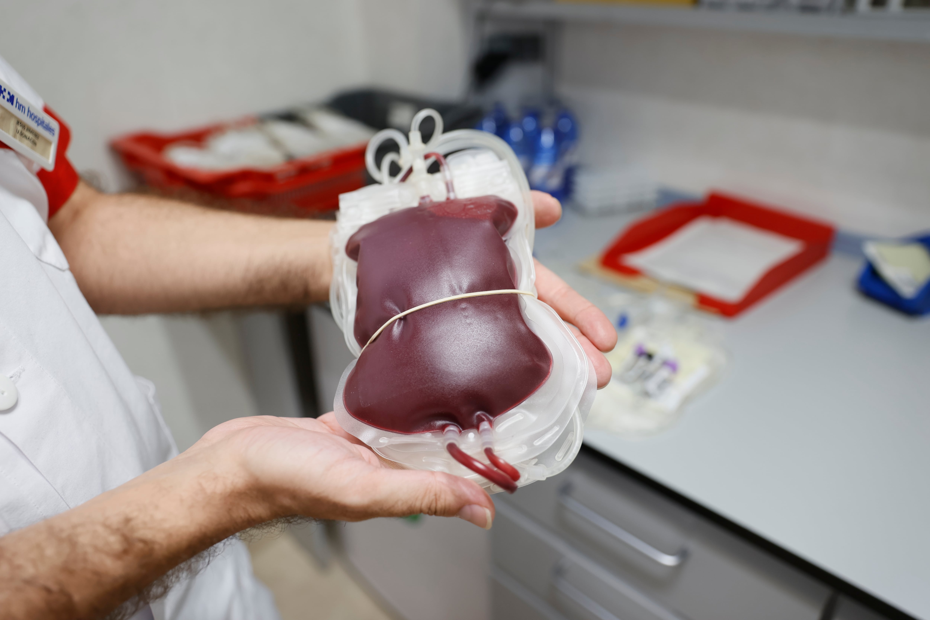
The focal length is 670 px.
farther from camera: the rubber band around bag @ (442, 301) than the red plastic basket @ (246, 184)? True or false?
False.

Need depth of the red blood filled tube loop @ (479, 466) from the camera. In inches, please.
13.1 inches.

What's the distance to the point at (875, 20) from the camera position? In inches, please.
24.1 inches.

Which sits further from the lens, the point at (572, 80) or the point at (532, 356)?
The point at (572, 80).

